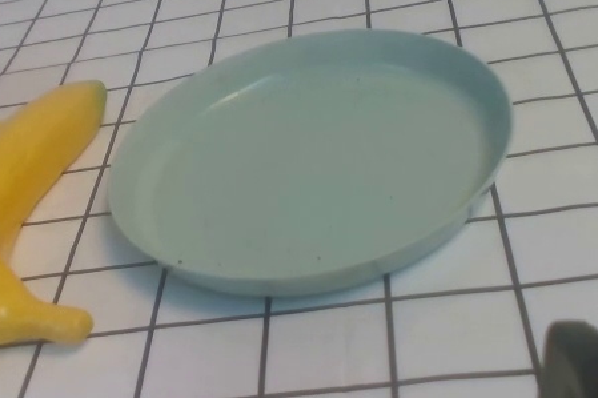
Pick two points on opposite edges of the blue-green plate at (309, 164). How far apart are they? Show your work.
Physical size: about 19.3 cm
Edges: (109, 202), (510, 127)
Apparent size = sqrt((510 - 109)^2 + (202 - 127)^2) = 408 px
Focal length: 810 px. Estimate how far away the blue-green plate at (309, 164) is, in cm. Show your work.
Distance from the camera = focal length * physical size / apparent size = 810 * 19.3 / 408 = 38.3 cm
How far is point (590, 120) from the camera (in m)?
0.39
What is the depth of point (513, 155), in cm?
38.4
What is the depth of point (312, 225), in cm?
36.9
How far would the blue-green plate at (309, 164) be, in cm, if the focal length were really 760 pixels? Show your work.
Distance from the camera = focal length * physical size / apparent size = 760 * 19.3 / 408 = 36.0 cm
